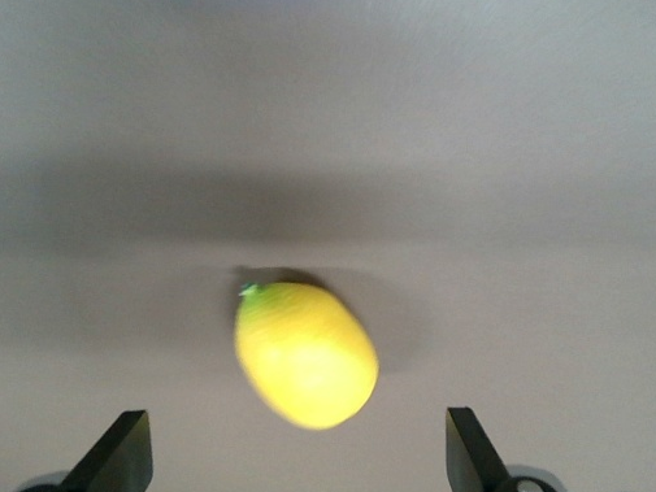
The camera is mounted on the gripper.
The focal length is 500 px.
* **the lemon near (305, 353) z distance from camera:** 9.2 in
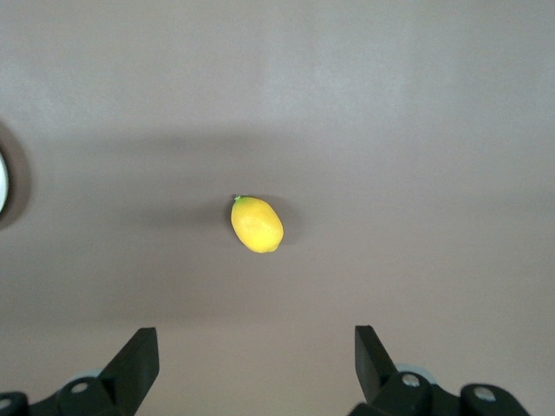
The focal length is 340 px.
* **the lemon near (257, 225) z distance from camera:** 18.0 in
